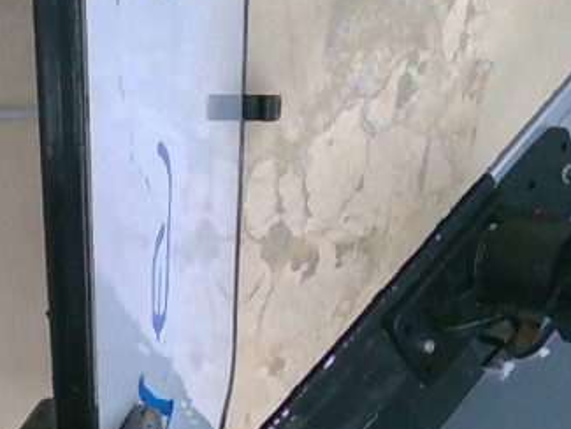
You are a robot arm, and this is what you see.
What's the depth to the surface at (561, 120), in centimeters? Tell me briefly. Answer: Measured from the camera, the surface at (561, 120) is 59 centimeters away.
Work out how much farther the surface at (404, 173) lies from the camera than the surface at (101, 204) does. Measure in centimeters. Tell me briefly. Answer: Relative to the surface at (101, 204), the surface at (404, 173) is further back by 40 centimeters.
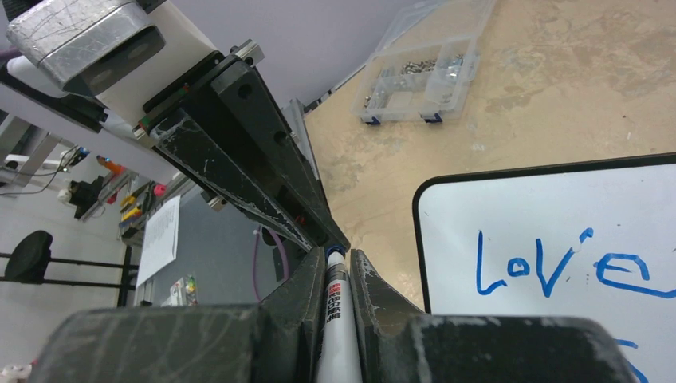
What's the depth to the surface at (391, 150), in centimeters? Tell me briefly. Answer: Measured from the camera, the surface at (391, 150) is 56 centimeters away.
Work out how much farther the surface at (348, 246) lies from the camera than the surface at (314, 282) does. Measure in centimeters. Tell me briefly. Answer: Relative to the surface at (314, 282), the surface at (348, 246) is further back by 12 centimeters.
